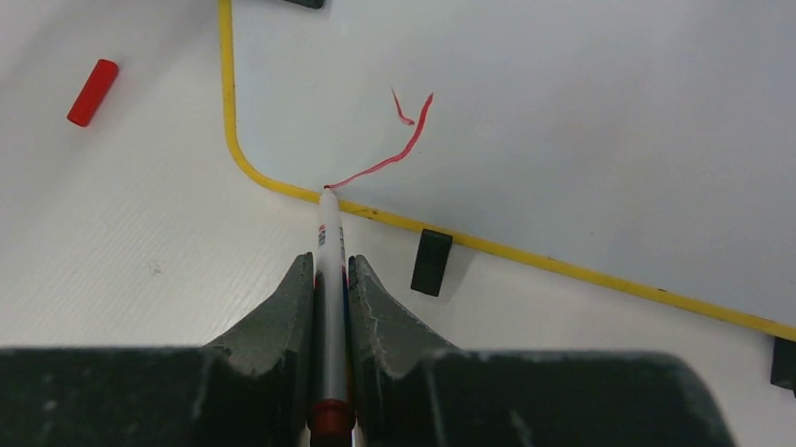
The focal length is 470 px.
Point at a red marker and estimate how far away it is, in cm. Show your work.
Position in the image: (103, 74)
Endpoints: (75, 124), (111, 61)
Size in the image = √((111 - 75)² + (124 - 61)²) = 73 px
True size ≈ 4.5 cm
Depth = focal length × true size / size in the image = 470 × 4.5 / 73 = 29.0 cm
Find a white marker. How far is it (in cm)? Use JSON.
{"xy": [331, 416], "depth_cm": 8.4}
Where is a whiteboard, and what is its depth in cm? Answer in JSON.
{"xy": [600, 161], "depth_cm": 17.4}
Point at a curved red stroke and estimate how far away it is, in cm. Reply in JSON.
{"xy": [395, 158], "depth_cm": 20.3}
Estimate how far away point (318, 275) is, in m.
0.14
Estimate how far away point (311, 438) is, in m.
0.08
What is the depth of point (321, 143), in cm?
21.2
